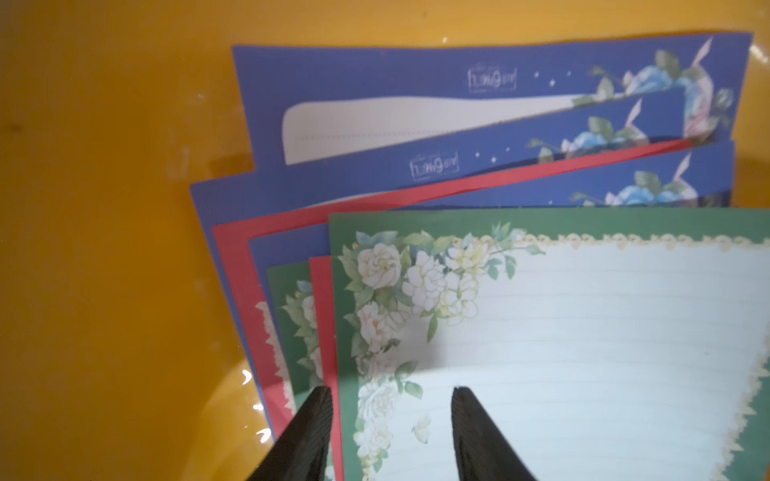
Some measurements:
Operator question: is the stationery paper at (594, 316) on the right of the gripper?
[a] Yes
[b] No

[a]

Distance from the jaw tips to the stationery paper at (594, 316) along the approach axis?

22 millimetres.

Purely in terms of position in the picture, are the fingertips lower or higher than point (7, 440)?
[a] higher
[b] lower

[a]

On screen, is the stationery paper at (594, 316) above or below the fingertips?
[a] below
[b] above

[b]

